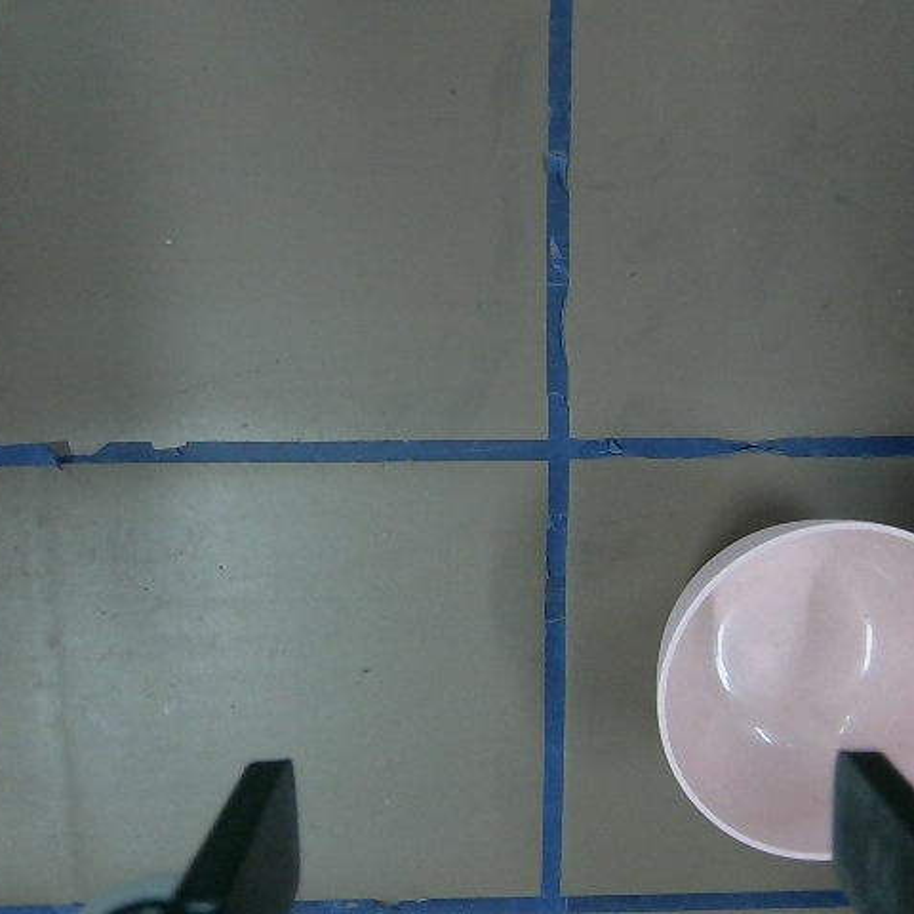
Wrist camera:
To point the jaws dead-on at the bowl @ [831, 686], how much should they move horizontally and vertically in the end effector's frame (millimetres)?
153 millimeters right, 79 millimeters down

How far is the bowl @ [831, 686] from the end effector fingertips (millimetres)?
About 316 millimeters

